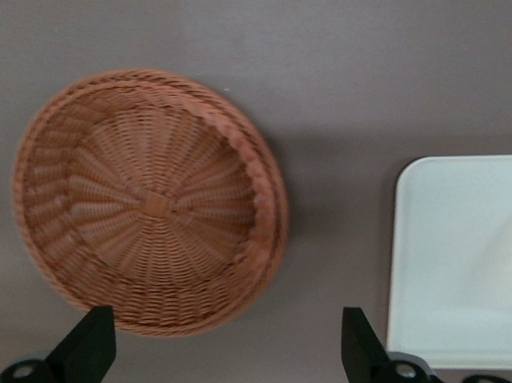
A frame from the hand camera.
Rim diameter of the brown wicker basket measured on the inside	27.3 centimeters
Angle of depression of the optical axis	73°
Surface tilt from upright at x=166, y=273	87°
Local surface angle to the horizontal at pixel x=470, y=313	0°
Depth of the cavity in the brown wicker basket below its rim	4.7 centimeters
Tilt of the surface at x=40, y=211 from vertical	30°
